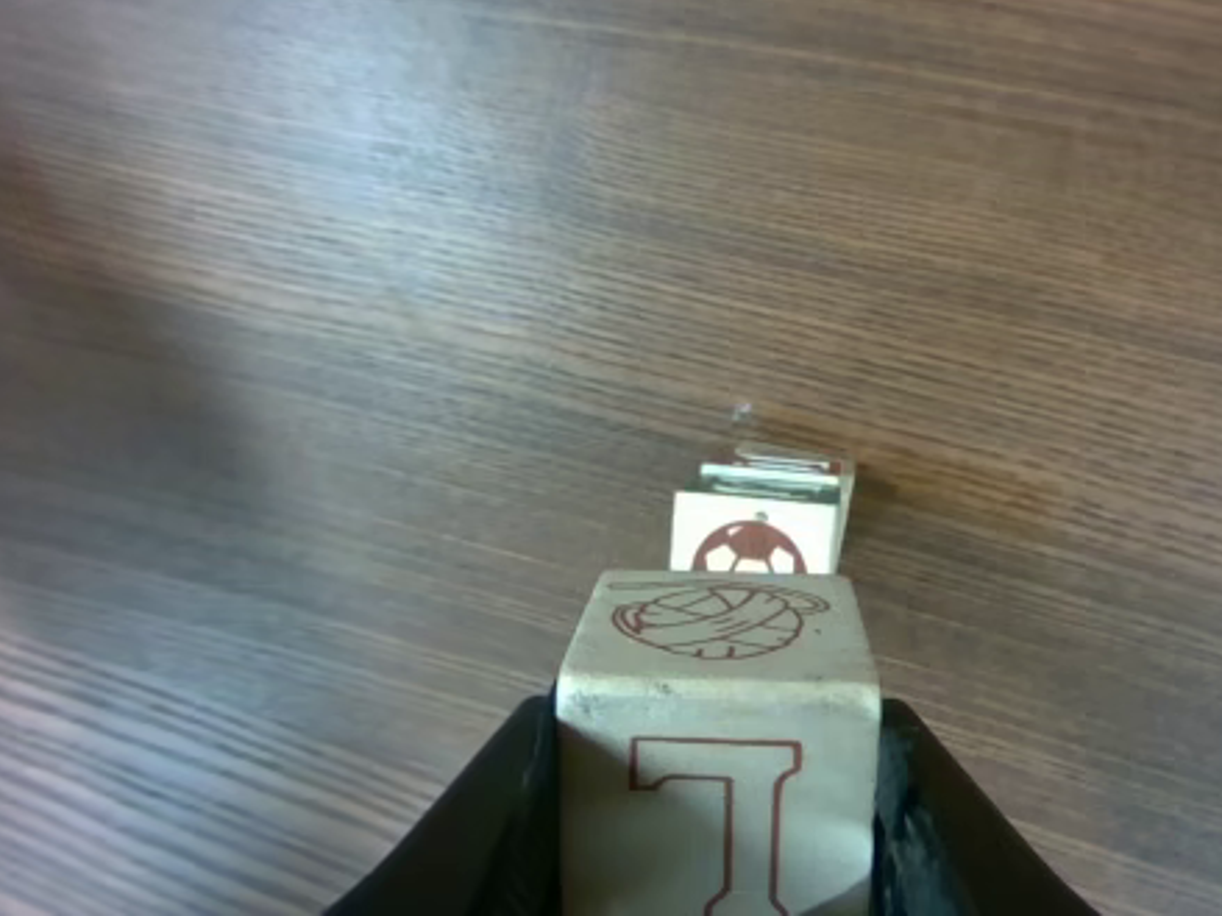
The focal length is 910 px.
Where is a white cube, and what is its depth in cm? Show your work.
Location: (719, 677)
Endpoints: (560, 743), (875, 743)
Size in the image = 875 - 560 = 315 px
Physical size ≈ 2.9 cm
Depth = focal length * physical size / size in the image = 910 * 2.9 / 315 = 8.4 cm
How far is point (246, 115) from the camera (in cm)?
26.9
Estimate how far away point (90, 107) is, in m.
0.277
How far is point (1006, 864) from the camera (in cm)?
6.1
